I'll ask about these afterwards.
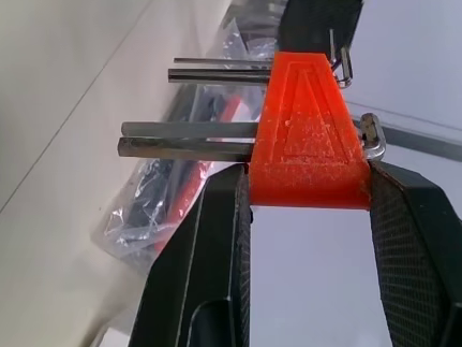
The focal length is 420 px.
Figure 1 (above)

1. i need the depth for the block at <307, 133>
10.0cm
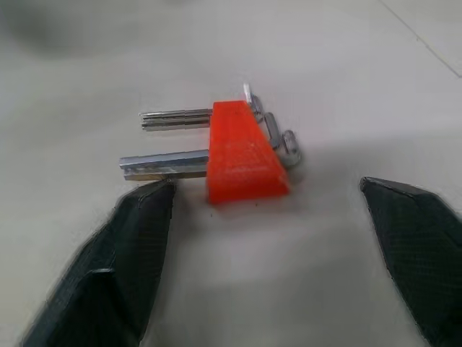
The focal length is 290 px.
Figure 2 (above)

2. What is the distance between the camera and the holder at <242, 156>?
9.9cm
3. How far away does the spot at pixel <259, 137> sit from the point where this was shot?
10.5cm
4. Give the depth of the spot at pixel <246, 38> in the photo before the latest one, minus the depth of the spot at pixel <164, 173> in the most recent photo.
37.9cm
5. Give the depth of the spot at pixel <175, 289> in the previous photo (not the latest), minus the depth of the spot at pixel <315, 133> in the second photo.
-5.3cm
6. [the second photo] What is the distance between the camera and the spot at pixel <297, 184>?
10.4cm
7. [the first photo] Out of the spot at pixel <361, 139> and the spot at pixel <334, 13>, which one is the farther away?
the spot at pixel <334, 13>
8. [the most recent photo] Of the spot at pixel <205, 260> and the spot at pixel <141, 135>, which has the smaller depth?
the spot at pixel <205, 260>
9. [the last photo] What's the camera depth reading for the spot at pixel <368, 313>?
8.0cm
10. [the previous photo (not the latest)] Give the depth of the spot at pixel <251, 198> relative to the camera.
9.1cm
